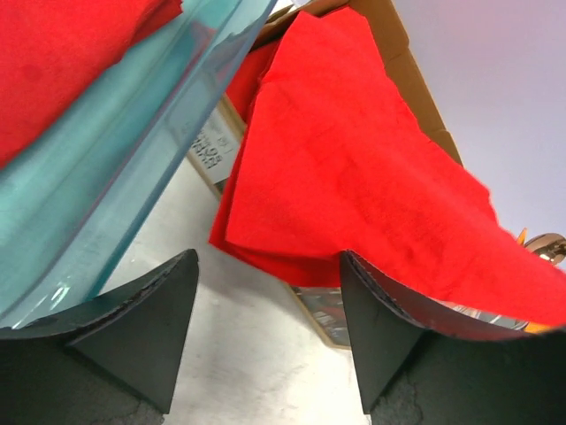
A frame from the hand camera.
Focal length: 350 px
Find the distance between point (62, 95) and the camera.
15.1 centimeters.

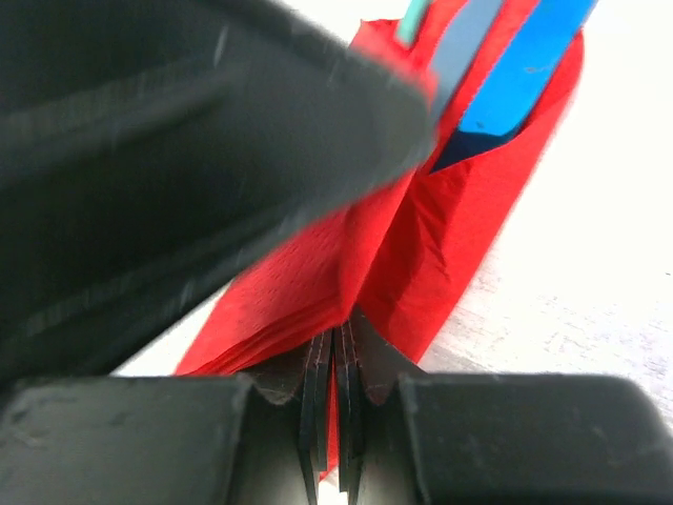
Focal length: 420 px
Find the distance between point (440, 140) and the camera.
14.7 centimeters.

